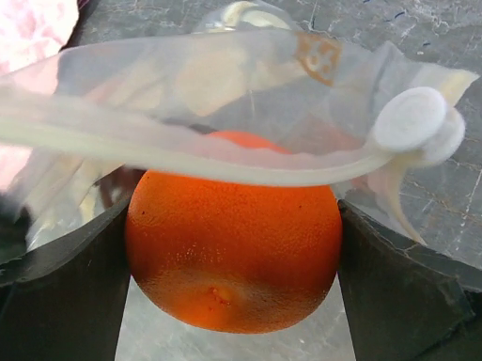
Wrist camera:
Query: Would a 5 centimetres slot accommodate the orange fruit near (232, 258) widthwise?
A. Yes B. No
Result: B
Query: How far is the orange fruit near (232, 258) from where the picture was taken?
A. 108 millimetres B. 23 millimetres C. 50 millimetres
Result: A
